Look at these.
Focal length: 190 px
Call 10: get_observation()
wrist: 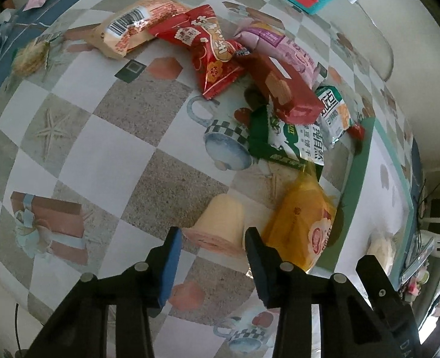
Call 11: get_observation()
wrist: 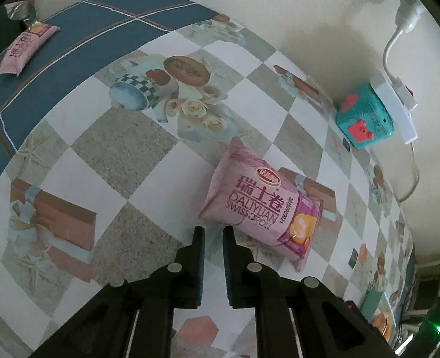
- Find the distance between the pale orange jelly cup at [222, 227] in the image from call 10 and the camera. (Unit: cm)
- 11.0 cm
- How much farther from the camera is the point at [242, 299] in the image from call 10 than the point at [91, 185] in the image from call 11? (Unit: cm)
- 3.8 cm
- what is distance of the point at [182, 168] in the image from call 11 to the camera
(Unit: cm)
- 13.7 cm
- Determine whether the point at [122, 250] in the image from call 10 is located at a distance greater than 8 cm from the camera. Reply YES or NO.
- YES
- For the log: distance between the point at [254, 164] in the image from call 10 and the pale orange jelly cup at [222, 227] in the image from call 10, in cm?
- 7.0 cm
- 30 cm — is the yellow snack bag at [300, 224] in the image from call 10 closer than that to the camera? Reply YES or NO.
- YES
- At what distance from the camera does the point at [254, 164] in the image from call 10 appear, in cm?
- 15.8 cm
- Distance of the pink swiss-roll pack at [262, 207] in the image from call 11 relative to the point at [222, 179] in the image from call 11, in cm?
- 3.0 cm
